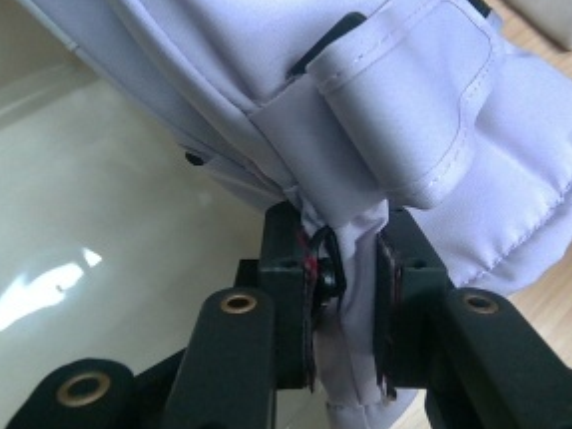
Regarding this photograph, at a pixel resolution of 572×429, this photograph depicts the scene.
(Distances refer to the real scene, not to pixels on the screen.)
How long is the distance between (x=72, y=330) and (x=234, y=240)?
94 millimetres

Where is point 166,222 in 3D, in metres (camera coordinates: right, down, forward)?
(-0.067, 0.005, 0.243)

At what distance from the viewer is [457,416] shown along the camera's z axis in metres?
0.069

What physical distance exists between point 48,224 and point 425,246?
0.216 metres

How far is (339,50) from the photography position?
73mm

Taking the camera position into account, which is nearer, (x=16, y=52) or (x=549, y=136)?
(x=549, y=136)

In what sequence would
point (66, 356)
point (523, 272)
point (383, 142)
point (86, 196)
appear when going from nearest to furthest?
1. point (383, 142)
2. point (523, 272)
3. point (66, 356)
4. point (86, 196)

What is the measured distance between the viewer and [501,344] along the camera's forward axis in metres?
0.061

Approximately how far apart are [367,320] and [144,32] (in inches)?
2.82

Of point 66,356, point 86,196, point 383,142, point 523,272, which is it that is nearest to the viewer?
point 383,142

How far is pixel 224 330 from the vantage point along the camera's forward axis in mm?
65

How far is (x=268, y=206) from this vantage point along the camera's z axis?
0.105 meters

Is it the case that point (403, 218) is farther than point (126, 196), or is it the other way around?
point (126, 196)

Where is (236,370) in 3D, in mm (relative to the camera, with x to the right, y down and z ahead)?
(-7, 21, 57)

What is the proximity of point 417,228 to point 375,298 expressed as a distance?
0.056ft

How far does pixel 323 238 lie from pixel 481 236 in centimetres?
4.8

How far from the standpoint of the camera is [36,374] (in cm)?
20.8

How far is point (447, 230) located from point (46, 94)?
24.8cm

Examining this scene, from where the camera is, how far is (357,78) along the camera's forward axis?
73 millimetres

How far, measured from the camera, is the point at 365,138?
0.076m

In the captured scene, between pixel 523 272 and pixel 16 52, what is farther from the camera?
pixel 16 52

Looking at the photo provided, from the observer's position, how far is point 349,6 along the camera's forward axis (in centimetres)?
8.7

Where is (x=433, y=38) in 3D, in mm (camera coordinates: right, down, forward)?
(28, -33, 81)
